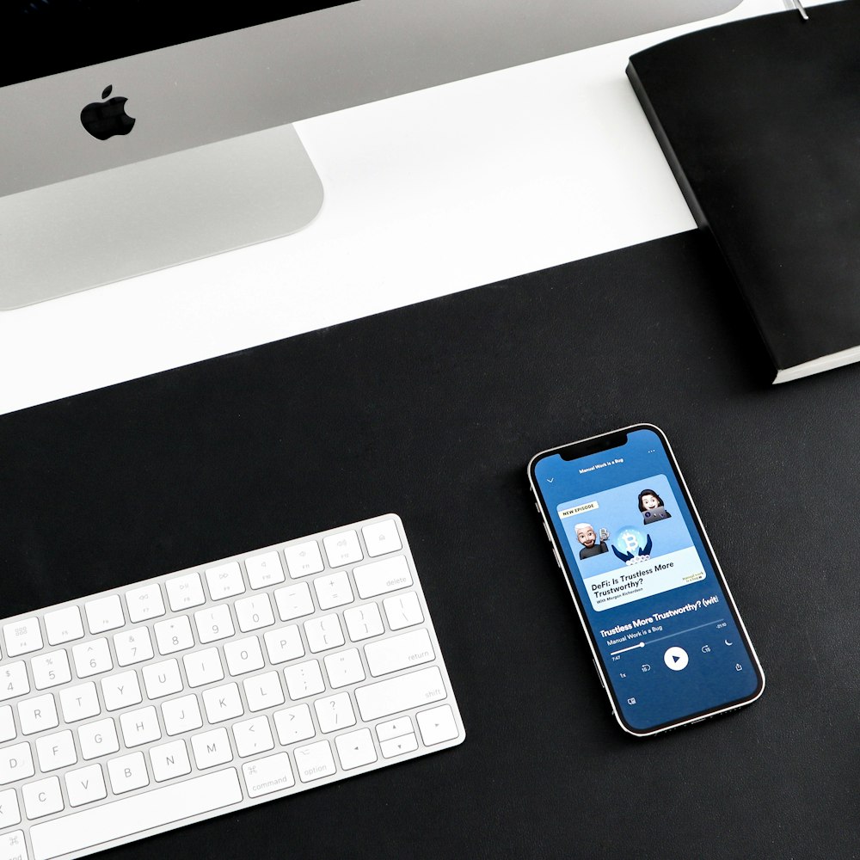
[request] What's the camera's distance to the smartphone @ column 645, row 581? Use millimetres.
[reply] 655
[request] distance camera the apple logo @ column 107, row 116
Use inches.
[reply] 25.1
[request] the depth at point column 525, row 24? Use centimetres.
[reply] 65.2
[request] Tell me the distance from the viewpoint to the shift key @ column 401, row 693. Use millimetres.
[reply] 639
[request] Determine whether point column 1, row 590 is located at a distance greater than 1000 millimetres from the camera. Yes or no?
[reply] No
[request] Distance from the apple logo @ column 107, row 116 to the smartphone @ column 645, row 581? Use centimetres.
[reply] 34.3
